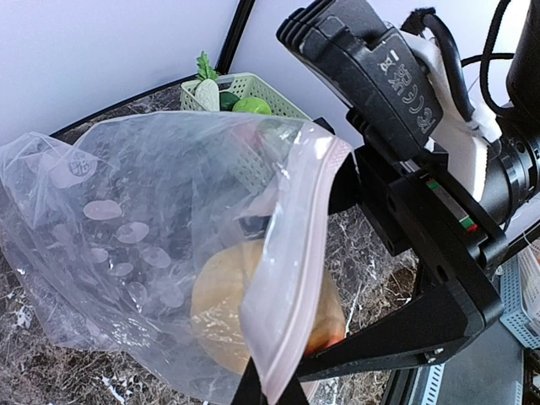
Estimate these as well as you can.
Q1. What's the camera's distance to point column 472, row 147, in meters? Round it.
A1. 0.10 meters

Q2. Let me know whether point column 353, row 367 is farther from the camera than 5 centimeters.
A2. yes

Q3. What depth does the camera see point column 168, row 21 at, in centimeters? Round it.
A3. 52 centimeters

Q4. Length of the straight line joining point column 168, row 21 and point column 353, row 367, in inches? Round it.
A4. 26 inches

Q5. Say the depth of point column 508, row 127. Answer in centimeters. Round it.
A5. 11 centimeters

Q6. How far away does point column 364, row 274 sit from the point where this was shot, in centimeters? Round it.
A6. 49 centimeters

